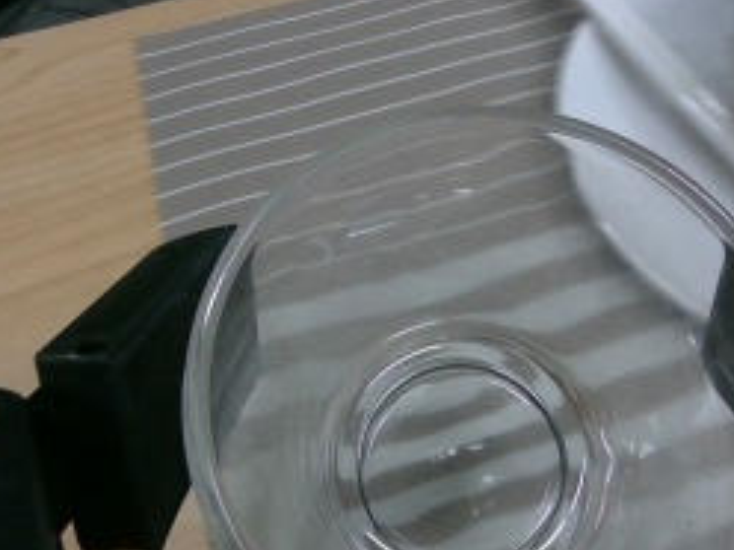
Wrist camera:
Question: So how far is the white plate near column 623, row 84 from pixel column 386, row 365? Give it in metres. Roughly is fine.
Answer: 0.16 meters.

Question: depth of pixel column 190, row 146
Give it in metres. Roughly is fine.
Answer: 0.26 meters.

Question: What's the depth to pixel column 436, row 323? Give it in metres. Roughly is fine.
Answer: 0.15 meters.

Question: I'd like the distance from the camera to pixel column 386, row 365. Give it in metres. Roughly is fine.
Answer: 0.15 meters.

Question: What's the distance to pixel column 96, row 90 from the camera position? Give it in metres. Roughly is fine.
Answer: 0.27 meters.

